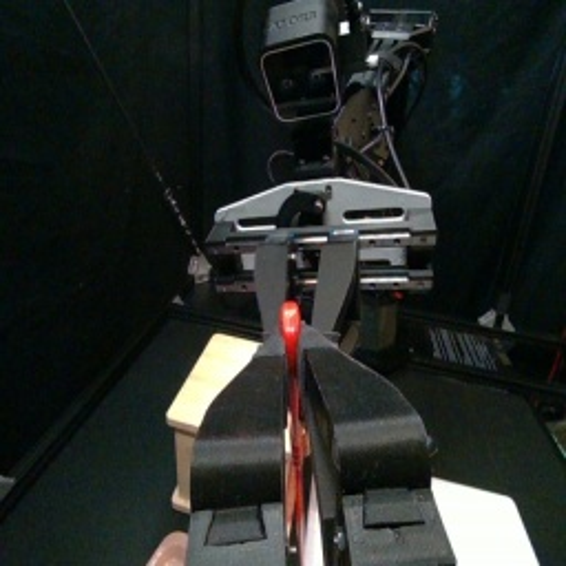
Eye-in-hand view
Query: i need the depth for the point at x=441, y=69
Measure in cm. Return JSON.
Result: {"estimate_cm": 70.1}
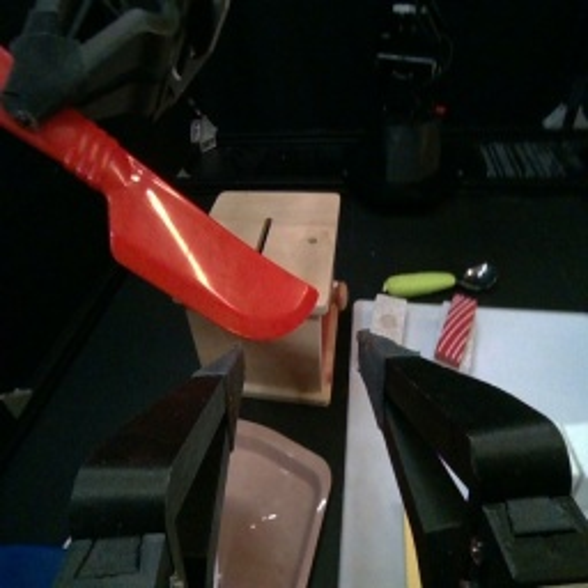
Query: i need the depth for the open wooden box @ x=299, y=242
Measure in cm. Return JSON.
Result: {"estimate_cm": 36.1}
